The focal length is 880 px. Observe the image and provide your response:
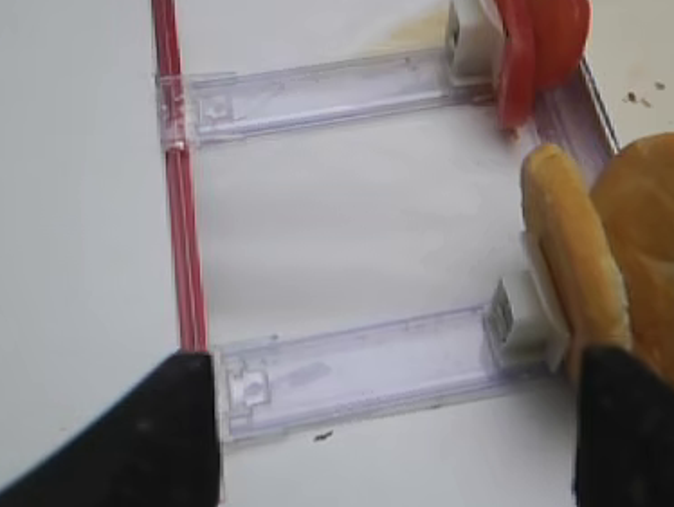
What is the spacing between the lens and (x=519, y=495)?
0.323 metres

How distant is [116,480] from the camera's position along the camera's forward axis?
0.086 m

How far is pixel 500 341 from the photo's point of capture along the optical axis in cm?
33.4

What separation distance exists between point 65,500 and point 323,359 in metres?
0.269

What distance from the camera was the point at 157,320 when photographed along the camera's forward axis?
0.361 metres

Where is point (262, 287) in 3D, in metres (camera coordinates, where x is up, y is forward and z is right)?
(-0.014, 0.365, -0.030)

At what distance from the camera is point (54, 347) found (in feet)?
1.174

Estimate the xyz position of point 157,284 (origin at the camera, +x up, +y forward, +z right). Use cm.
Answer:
(-1.2, 36.8, -7.3)

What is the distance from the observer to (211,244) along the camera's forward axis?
37.5cm

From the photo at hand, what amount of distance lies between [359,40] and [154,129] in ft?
0.348

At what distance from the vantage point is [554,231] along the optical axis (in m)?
0.272

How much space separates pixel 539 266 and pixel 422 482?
9.3 centimetres

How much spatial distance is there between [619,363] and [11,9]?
40.7cm

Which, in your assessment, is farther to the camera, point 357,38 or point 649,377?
point 357,38

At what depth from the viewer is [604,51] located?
411 mm

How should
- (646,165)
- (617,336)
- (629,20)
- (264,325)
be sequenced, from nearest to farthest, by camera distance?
(617,336) < (646,165) < (264,325) < (629,20)

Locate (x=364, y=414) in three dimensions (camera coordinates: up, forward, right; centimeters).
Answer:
(-6.1, 33.9, 1.1)

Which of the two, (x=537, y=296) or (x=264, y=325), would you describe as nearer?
(x=537, y=296)

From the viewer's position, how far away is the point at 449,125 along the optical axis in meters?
0.397

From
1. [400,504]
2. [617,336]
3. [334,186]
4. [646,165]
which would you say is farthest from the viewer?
[334,186]

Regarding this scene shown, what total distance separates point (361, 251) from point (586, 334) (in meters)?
0.124

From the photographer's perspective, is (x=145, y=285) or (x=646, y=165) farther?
(x=145, y=285)

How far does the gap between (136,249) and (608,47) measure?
9.33 inches
